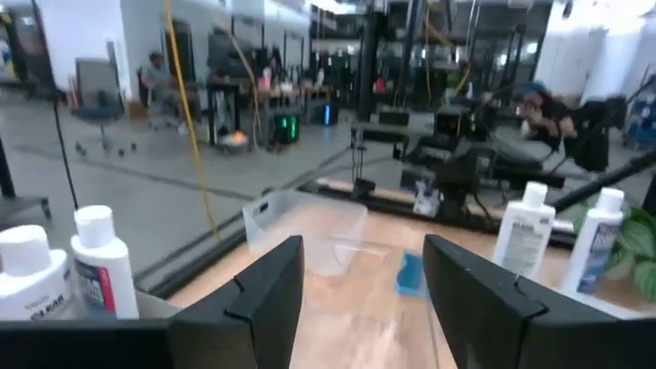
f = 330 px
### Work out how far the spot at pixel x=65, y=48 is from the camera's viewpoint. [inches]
Around 168.8 in.

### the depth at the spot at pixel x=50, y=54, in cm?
The camera is 421.7 cm from the spot at pixel x=50, y=54.

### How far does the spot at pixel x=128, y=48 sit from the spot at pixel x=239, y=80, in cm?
Around 174.6 cm.

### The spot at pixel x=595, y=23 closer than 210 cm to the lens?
No

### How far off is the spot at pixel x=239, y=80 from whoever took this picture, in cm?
446.6 cm.

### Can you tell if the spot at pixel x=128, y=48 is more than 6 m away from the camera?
No

